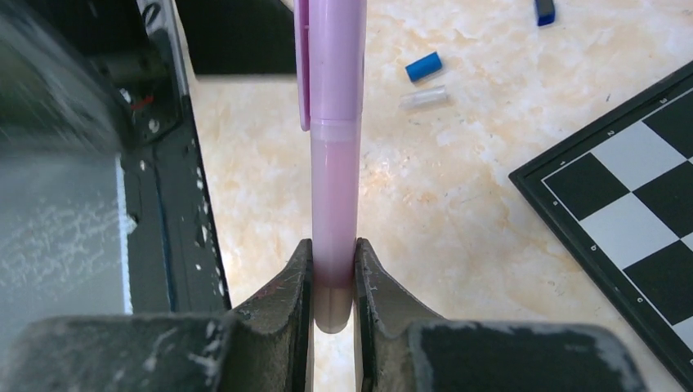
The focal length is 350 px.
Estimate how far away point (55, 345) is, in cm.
3.3
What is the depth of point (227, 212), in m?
0.374
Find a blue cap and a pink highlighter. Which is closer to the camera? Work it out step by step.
Blue cap: pixel (429, 64), depth ≈ 31.7 cm
Pink highlighter: pixel (328, 20), depth ≈ 8.7 cm
Compare the depths: 8.7 < 31.7
Answer: pink highlighter
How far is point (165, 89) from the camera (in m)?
0.472
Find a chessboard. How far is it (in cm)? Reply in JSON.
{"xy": [605, 187], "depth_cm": 22.6}
